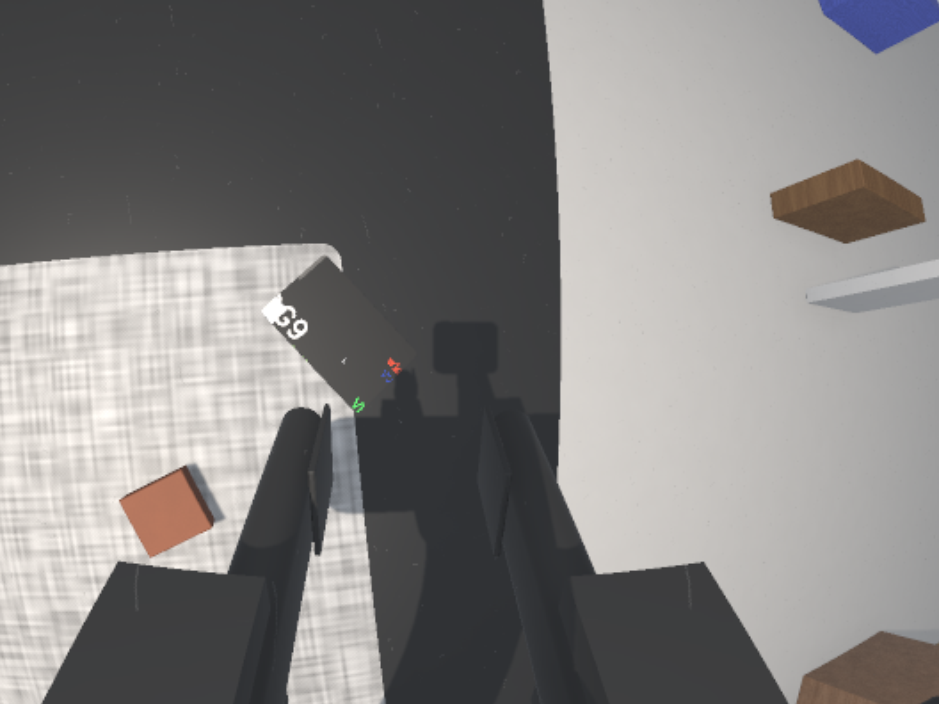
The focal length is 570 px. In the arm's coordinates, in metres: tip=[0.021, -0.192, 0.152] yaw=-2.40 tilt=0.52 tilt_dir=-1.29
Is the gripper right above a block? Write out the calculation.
Block: at (168, 511)
Where the gripper would land: (302, 414)
Offset right in the picture ≈ -0.078 m
Offset up in the picture ≈ -0.056 m
Picture right, in the arm's axes = (cos(yaw), sin(yaw)) = (cos(-2.40), sin(-2.40)) = (-0.737, -0.675)
Picture up, in the arm's axes = (-sin(yaw), cos(yaw)) = (0.675, -0.737)
Move = offset right × picture right + offset up × picture up = -0.078 × (-0.737, -0.675) + (-0.056) × (0.675, -0.737) = (0.020, 0.094) m
New position = tip + move = (0.021, -0.192) + (0.020, 0.094) = (0.041, -0.098) m
Distance to move = √(0.020² + 0.094²) = 0.096 m
Lined up (within 0.02 m)? 0.096 ≥ 0.02, so no
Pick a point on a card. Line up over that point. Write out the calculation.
Card: at (340, 333)
Where the gripper would land: (302, 414)
Offset right in the picture ≈ 0.022 m
Offset up in the picture ≈ 0.049 m
Picture right, in the arm's axes = (cos(yaw), sin(yaw)) = (cos(-2.40), sin(-2.40)) = (-0.737, -0.675)
Picture up, in the arm's axes = (-sin(yaw), cos(yaw)) = (0.675, -0.737)
Move = offset right × picture right + offset up × picture up = 0.022 × (-0.737, -0.675) + 0.049 × (0.675, -0.737) = (0.017, -0.051) m
New position = tip + move = (0.021, -0.192) + (0.017, -0.051) = (0.038, -0.243) m
Distance to move = √(0.017² + (-0.051)²) = 0.054 m
Already lined up (within 0.02 m)? 0.054 ≥ 0.02, so no
